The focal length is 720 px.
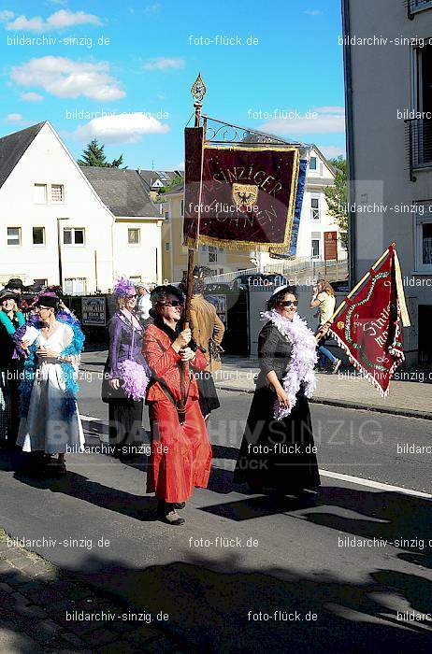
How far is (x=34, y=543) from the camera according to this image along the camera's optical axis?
573 cm

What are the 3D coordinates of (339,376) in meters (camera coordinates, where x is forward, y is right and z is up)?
(15.04, 2.60, -1.03)

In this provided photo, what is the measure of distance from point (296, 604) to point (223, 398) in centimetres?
855

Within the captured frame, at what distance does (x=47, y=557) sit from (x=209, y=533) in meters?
1.31

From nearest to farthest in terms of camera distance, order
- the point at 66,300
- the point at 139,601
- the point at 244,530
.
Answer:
the point at 139,601 < the point at 244,530 < the point at 66,300

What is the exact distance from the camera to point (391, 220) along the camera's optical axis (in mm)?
17703

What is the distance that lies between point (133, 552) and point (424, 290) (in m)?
12.9

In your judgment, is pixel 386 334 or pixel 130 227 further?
pixel 130 227

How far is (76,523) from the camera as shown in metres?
6.18

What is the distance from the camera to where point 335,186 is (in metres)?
55.3

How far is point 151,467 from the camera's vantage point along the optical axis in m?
6.00

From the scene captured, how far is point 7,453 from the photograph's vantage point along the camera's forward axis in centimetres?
898

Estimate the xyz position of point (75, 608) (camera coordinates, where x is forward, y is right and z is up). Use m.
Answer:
(4.54, -0.89, -1.78)

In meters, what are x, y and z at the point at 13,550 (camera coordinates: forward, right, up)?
(5.55, -1.57, -1.73)

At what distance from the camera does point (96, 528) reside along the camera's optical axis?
604 centimetres

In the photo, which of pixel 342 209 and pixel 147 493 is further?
pixel 342 209

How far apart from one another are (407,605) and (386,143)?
1508 centimetres

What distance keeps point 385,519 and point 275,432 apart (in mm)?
1250

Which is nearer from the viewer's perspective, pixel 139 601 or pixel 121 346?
pixel 139 601

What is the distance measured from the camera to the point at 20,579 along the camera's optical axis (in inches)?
196

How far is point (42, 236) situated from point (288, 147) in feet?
131

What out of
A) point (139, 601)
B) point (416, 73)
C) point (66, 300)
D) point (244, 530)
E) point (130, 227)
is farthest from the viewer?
point (130, 227)

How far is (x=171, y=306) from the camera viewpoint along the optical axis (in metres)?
6.06
